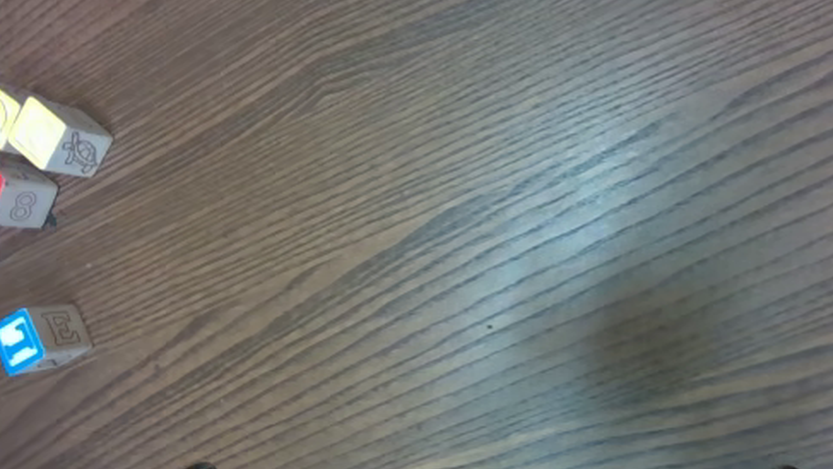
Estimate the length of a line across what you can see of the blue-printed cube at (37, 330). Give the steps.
Actual span ≈ 3.5 cm
Edge pixels: (30, 308), (50, 366)
Span in the image = sqrt((50 - 30)^2 + (366 - 308)^2) = 61 px
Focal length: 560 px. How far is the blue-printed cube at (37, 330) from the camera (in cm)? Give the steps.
Depth = focal length * actual span / span in the image = 560 * 3.5 / 61 = 32.1 cm
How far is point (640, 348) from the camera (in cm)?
26.7
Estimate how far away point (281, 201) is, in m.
0.30
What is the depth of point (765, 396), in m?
0.26
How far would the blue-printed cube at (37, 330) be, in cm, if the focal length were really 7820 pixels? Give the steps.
Depth = focal length * actual span / span in the image = 7820 * 3.5 / 61 = 448.7 cm
